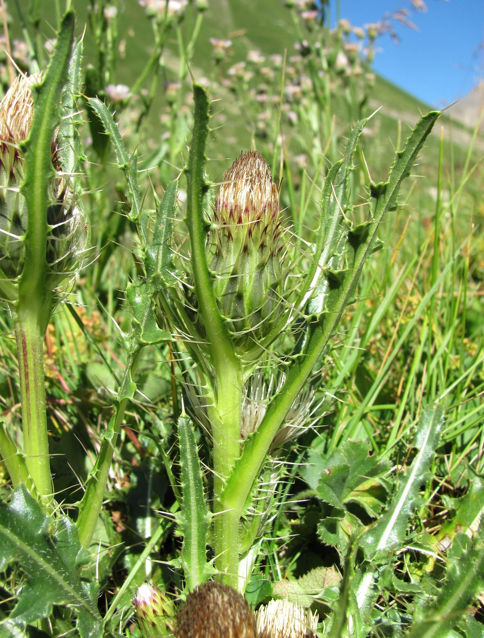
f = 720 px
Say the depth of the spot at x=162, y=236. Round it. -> The depth is 0.14 m.
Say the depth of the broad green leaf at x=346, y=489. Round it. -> The depth is 0.16 m.
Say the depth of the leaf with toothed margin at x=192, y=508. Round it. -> The depth is 0.13 m.
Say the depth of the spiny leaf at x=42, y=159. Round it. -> The depth is 0.12 m.
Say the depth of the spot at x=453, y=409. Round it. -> The depth is 0.19 m.
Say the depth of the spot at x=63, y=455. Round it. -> The depth is 0.16 m.
